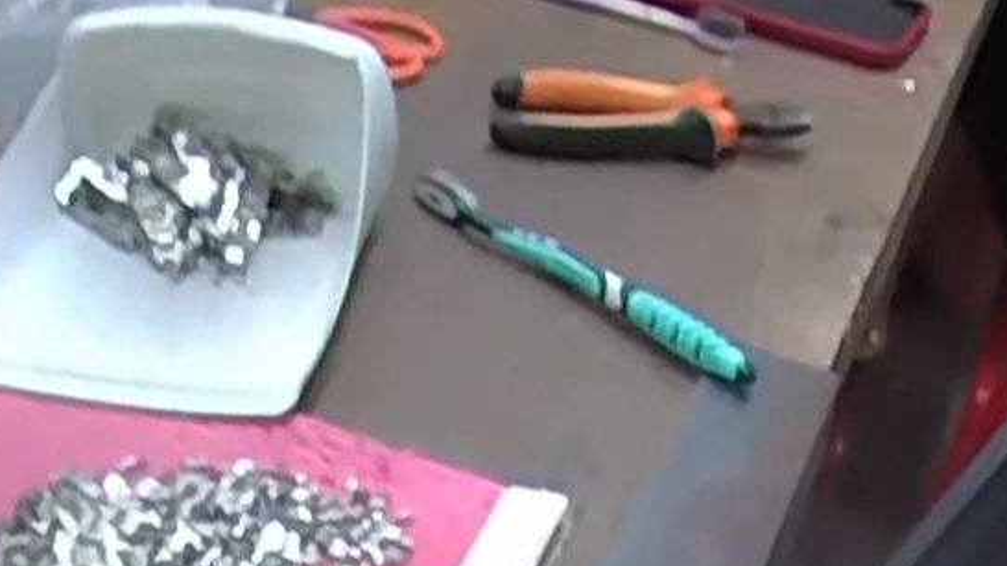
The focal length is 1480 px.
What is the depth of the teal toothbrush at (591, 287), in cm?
62.2
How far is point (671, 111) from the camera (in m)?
0.708
